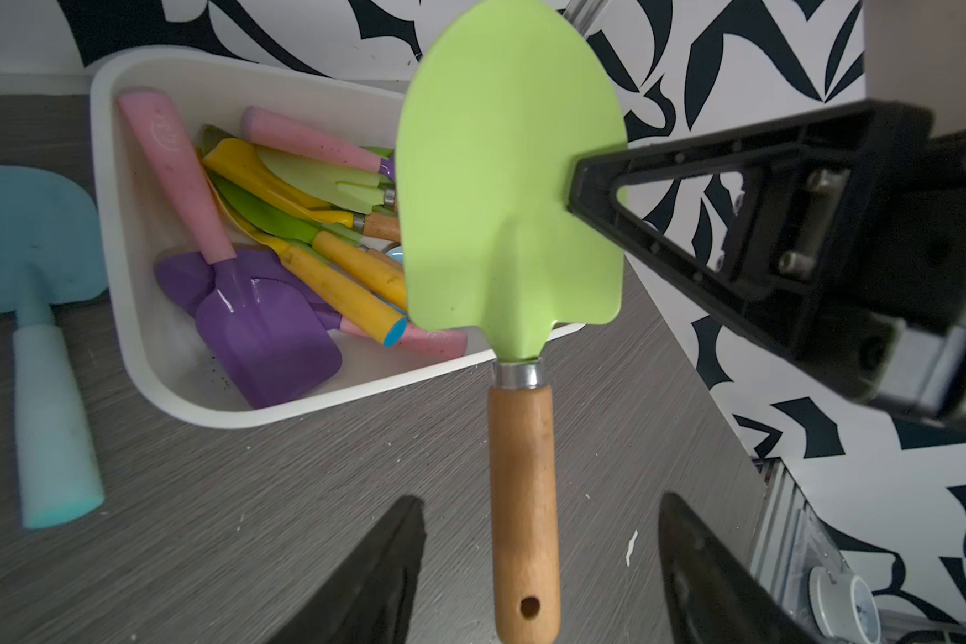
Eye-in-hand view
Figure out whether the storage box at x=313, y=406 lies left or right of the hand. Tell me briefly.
From what I can see, left.

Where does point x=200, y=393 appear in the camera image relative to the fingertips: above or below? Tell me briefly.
Point x=200, y=393 appears above the fingertips in the camera image.

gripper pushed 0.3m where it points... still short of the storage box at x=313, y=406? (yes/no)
No.

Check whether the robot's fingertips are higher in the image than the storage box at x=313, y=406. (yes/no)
No.

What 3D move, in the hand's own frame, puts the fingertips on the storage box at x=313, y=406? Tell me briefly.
Go 0.130m left, 0.059m down and 0.109m forward.

